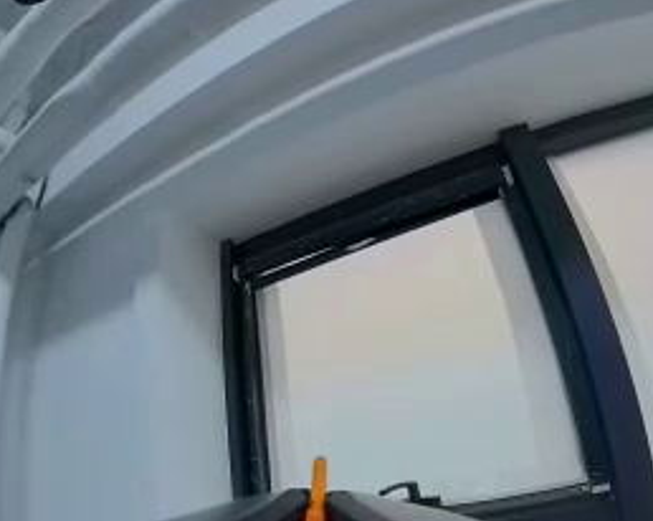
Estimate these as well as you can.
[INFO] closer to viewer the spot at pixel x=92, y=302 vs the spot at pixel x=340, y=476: The spot at pixel x=340, y=476.
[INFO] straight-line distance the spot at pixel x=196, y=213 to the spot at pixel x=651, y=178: 46.4 in.
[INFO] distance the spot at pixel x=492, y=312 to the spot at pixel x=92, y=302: 43.1 in.
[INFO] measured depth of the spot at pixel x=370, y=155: 37.4 in.
